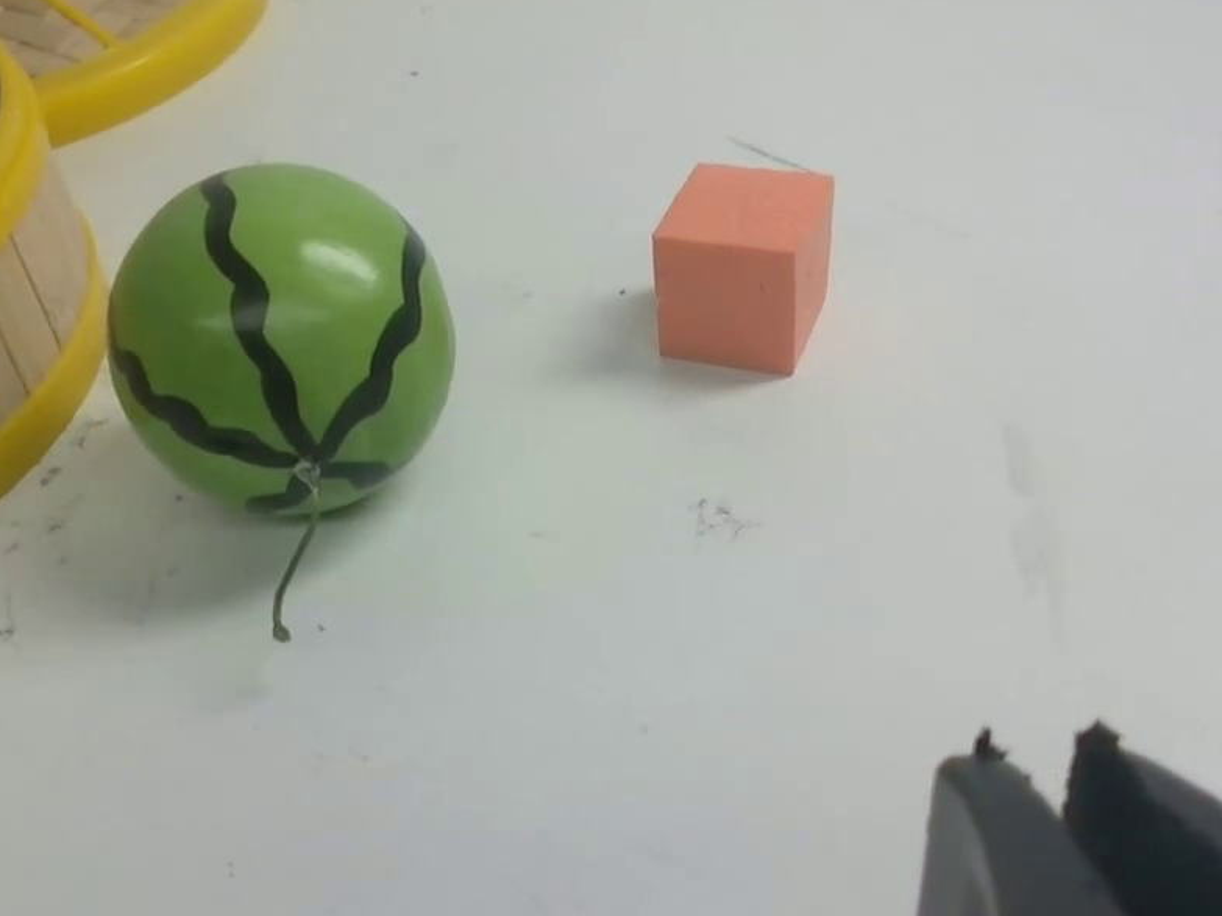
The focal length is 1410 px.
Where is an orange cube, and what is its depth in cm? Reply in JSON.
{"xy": [742, 267], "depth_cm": 32.2}
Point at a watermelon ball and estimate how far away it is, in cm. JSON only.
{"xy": [280, 340], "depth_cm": 27.6}
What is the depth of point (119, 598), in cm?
31.5
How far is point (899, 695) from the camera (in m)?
0.263
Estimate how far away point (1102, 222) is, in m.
0.361
